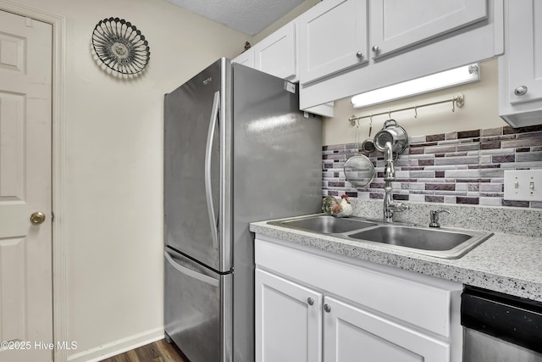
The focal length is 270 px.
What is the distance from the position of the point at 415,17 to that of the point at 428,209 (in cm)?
89

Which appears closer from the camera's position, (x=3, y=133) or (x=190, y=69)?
(x=3, y=133)

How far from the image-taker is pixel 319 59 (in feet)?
4.82

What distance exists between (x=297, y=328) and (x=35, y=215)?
160 centimetres

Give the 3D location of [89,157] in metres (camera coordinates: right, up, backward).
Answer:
(-1.17, 0.15, -1.75)

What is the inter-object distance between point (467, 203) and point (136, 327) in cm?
219

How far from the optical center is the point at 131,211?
1915 millimetres

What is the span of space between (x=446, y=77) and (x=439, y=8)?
376 millimetres

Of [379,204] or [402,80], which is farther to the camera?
[379,204]

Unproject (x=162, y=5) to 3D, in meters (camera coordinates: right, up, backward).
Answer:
(-0.81, 1.31, -2.04)

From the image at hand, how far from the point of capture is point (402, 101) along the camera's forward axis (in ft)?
5.06

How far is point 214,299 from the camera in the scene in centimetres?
142

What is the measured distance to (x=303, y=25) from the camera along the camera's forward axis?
1.56 m

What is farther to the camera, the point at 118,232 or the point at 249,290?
the point at 118,232

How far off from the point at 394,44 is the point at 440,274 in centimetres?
93

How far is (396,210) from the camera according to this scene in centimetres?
145

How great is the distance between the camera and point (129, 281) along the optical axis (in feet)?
6.23

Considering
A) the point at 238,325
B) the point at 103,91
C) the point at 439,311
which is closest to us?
the point at 439,311

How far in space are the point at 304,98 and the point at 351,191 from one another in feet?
2.17

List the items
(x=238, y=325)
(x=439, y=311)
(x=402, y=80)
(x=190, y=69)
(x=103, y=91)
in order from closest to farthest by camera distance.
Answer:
(x=439, y=311) → (x=402, y=80) → (x=238, y=325) → (x=103, y=91) → (x=190, y=69)

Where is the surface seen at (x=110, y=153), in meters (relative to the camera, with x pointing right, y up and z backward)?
(-1.08, 0.19, -1.83)

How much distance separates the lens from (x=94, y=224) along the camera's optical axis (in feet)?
5.82

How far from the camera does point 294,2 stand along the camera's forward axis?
2086mm
